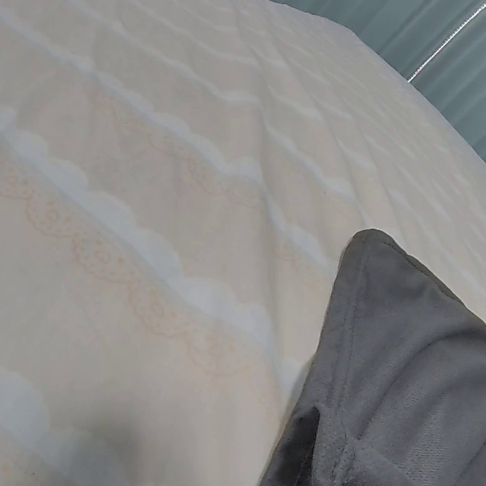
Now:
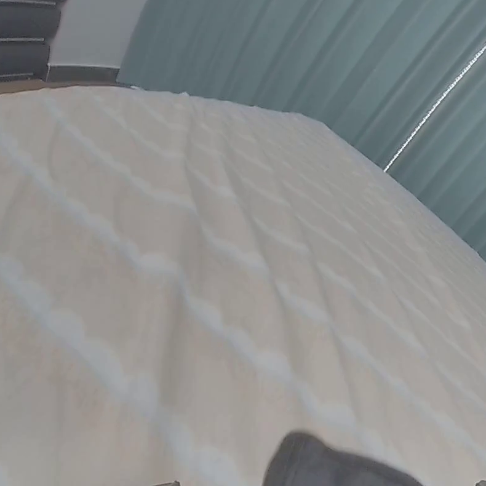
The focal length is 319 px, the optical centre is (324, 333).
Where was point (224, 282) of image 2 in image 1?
[292, 124]
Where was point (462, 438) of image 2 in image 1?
[484, 295]
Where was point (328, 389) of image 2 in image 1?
[381, 217]
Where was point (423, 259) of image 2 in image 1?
[447, 159]
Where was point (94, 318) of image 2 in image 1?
[194, 123]
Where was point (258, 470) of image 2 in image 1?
[335, 253]
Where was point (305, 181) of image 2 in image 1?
[341, 71]
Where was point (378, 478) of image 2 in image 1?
[429, 280]
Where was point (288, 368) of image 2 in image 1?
[350, 194]
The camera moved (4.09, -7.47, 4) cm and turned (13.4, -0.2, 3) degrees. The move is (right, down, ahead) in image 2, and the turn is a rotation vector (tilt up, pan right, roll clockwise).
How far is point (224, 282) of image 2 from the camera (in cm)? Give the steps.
Match in image 1: (292, 124)
Lens distortion: too large to triangulate
Depth ≈ 22.9 cm
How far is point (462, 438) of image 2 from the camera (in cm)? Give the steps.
Match in image 1: (484, 295)
Lens distortion: too large to triangulate
Depth ≈ 28.5 cm
